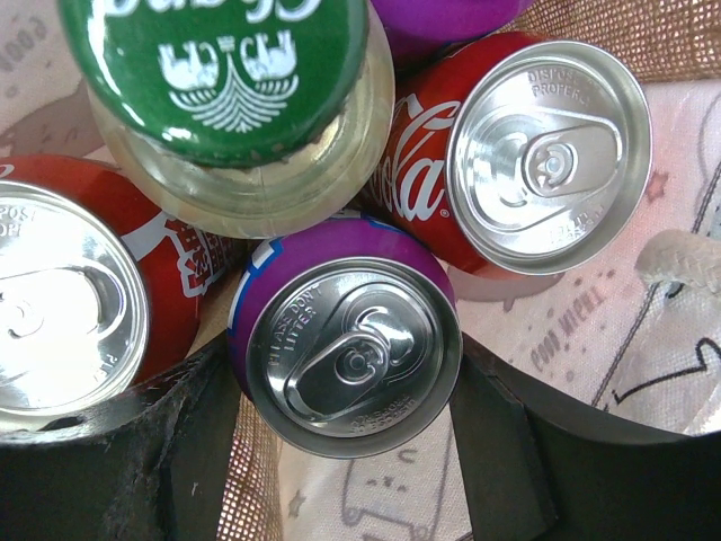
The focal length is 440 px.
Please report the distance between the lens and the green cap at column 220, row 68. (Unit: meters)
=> Approximately 0.056 meters.
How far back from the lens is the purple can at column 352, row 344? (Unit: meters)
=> Looks like 0.104 meters.
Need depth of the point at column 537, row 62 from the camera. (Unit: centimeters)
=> 9.6 centimeters or so.
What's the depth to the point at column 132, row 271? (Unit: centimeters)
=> Depth: 9.1 centimeters.
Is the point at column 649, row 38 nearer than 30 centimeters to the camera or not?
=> Yes.
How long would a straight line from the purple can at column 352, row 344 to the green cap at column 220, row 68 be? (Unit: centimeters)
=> That's roughly 6.6 centimeters.
